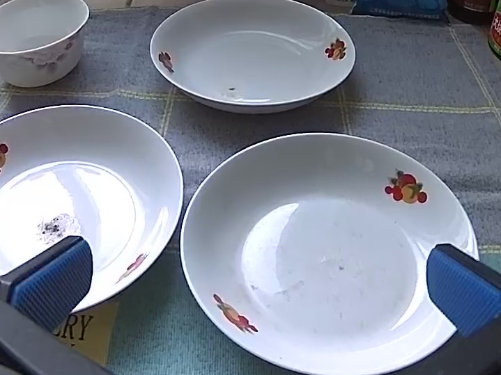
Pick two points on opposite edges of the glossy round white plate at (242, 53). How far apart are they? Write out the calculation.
Physical size: about 18.6 cm
Edges: (150, 54), (355, 54)
Apparent size = 355 - 150 = 205 px
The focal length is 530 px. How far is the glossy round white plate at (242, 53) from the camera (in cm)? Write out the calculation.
Depth = focal length * physical size / apparent size = 530 * 18.6 / 205 = 48.1 cm
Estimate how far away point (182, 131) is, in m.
0.43
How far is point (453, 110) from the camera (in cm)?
46.4
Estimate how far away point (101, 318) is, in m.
0.30
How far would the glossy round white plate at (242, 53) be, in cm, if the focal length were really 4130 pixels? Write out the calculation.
Depth = focal length * physical size / apparent size = 4130 * 18.6 / 205 = 374.7 cm
